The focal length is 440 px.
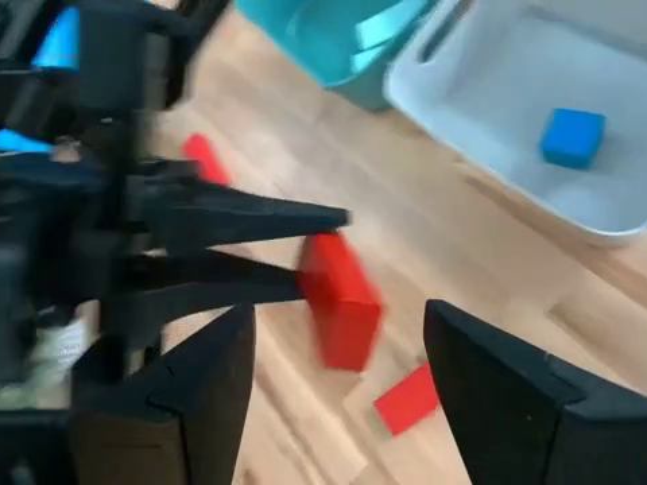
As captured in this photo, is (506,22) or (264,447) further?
(264,447)

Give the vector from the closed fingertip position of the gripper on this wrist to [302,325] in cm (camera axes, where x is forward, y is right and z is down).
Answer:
(30.7, -2.6, 6.0)

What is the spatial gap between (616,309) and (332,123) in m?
0.29

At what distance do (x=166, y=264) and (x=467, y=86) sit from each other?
313 mm

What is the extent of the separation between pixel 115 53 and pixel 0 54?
84.6 centimetres

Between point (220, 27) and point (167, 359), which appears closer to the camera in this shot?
point (167, 359)

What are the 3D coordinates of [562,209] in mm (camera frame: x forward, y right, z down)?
(331, 177, -24)

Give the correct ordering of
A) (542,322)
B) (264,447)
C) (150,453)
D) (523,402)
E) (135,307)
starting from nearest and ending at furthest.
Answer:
1. (150,453)
2. (523,402)
3. (135,307)
4. (542,322)
5. (264,447)

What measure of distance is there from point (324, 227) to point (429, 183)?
0.24 metres

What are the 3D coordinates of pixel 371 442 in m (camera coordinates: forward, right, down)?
(0.361, 0.039, 0.165)

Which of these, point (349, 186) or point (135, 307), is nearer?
point (135, 307)

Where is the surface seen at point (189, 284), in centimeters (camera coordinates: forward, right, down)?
(16.7, -5.2, 1.6)

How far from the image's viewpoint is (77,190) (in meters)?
0.15

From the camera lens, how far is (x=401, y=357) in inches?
14.35

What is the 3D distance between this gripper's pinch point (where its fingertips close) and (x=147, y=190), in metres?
0.09

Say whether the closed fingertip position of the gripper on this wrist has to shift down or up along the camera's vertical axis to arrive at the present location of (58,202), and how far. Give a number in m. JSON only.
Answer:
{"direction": "up", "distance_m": 0.032}

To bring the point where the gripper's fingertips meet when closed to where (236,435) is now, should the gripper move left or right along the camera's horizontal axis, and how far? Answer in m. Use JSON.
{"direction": "left", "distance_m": 0.023}

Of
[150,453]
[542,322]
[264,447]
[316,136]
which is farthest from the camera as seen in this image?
[316,136]

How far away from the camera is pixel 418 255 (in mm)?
377

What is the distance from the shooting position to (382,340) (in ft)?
1.23

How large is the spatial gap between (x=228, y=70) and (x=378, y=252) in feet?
1.06

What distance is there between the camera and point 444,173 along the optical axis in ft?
1.25

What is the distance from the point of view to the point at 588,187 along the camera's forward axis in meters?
0.32

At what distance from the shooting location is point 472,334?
0.280 ft

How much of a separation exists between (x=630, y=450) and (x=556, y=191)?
323mm

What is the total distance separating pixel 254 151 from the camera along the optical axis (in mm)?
495

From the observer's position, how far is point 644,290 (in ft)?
0.97
